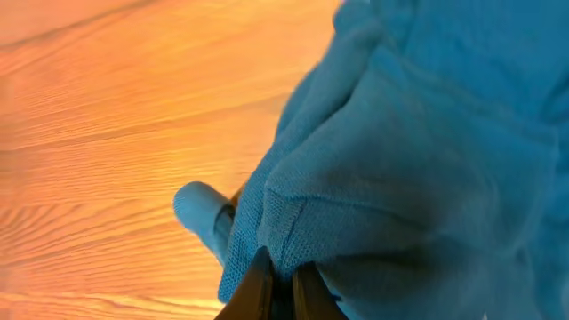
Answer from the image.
> which one closer to camera, point [517, 245] or point [122, 229]?
Point [517, 245]
> which one closer to camera, point [567, 128] or point [212, 294]?
Point [567, 128]
> which one closer to camera, point [201, 158] or point [525, 71]?
Point [525, 71]
> What's the distance to point [340, 54] from the camera position in inches? No need to be exact.
11 in
> distance point [212, 294] and point [567, 128]
Give it in inches. No need to be exact.
14 in
> Please compute the straight-line distance between point [201, 158] and point [517, 245]. Give it in inches. No need to be exact.
12 in
